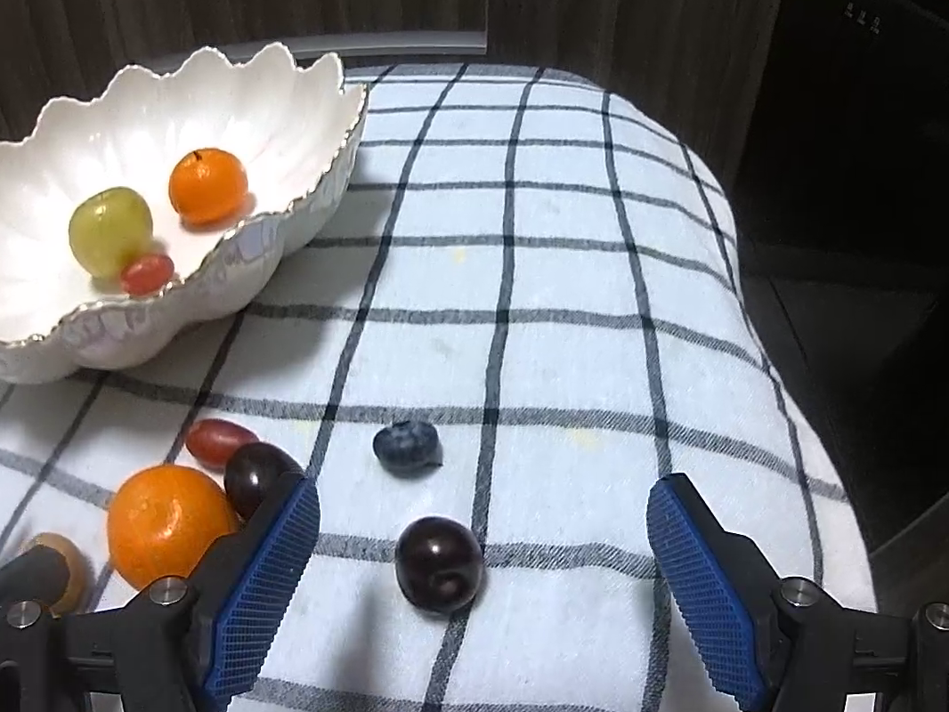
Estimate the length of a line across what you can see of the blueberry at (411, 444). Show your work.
True size ≈ 2.1 cm
Edges: (375, 453), (438, 438)
Size in pixels = sqrt((438 - 375)^2 + (453 - 438)^2) = 65 px
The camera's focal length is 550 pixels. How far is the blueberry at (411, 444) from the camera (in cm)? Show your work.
Distance = focal length * true size / size in pixels = 550 * 2.1 / 65 = 17.8 cm
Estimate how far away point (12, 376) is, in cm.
15.6
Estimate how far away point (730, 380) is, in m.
0.200
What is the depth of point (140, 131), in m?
0.316
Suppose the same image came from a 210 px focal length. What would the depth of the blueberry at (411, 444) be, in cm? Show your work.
Distance = focal length * true size / size in pixels = 210 * 2.1 / 65 = 6.8 cm
